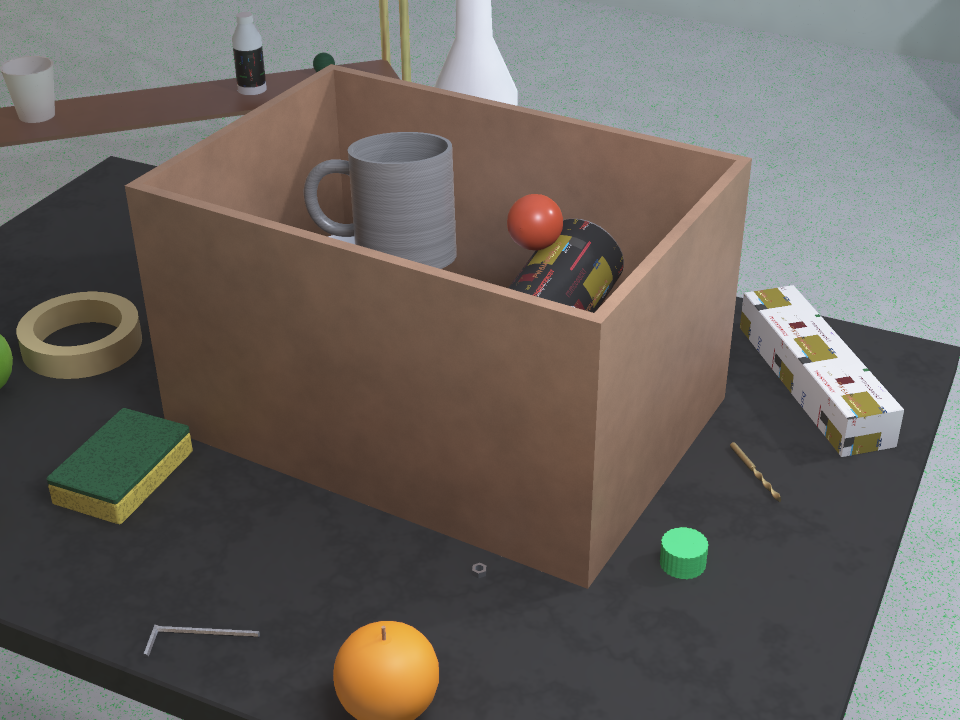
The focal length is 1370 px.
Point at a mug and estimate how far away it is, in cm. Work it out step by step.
Pixel: (395, 196)
Opposite edges: (305, 204), (453, 199)
Apparent size = √((453 − 305)² + (204 − 199)²) = 148 px
Physical size ≈ 11.3 cm
Distance from the camera = focal length × physical size ÷ apparent size = 1370 × 11.3 ÷ 148 = 104.6 cm
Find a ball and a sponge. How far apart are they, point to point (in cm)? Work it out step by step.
Ball: at (535, 222), depth ≈ 102.2 cm
Sponge: at (120, 465), depth ≈ 103.2 cm
Gap in the image plane ≈ 36.2 cm
Depth gap = 103.2 − 102.2 = 1.0 cm
Total distance = √(gap in the image plane² + depth gap²) = √(36.2² + 1.0²) = 36.2 cm
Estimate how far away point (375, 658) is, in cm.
82.5
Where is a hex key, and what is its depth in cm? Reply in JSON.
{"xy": [194, 631], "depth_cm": 92.1}
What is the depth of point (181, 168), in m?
1.03
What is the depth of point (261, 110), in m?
1.10
